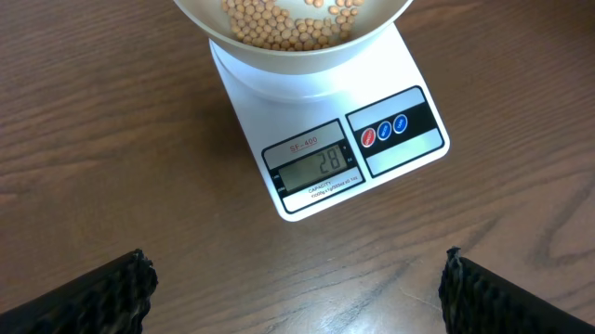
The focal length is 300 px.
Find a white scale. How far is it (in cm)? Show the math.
Pixel: (344, 126)
Opposite edges: (246, 135), (415, 65)
Span in the image = √((415 − 246)² + (135 − 65)²) = 183 px
Physical span ≈ 15.0 cm
Distance = focal length × physical span / span in the image = 300 × 15.0 / 183 = 24.6 cm
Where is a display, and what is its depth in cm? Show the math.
Pixel: (325, 162)
Opposite edges: (282, 181), (342, 156)
Span in the image = √((342 − 282)² + (181 − 156)²) = 65 px
Physical span ≈ 5.2 cm
Distance = focal length × physical span / span in the image = 300 × 5.2 / 65 = 24.0 cm
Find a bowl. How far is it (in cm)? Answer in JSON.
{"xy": [327, 57], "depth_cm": 17.3}
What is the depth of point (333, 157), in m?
0.24
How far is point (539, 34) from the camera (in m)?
0.28
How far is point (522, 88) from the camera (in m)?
0.27
